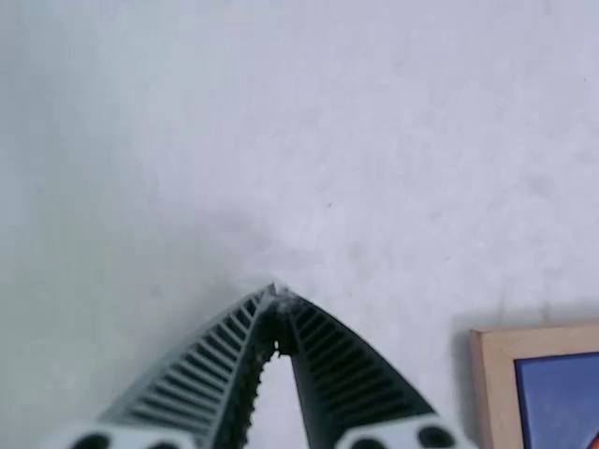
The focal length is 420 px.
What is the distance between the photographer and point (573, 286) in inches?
5.63

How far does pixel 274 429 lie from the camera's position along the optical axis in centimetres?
13.7

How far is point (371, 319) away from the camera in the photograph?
140 mm

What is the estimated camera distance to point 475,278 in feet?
0.467

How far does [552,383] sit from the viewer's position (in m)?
0.132

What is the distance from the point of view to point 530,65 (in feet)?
0.484

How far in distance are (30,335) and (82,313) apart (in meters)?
0.018

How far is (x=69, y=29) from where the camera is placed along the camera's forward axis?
14.3 cm

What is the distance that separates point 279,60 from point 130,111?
53mm

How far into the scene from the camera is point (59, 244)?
141mm

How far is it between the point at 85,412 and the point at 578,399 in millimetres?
157

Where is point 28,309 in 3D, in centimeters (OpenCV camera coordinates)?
(-8.6, 2.9, 14.0)

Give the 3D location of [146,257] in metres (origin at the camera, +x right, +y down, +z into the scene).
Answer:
(-0.047, 0.013, 0.141)

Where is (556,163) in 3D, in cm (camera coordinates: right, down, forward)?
(9.1, -1.9, 14.6)

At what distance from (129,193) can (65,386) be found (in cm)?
6.6

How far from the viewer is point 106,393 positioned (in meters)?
0.139

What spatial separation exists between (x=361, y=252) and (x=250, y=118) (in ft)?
0.193

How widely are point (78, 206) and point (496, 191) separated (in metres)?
0.140
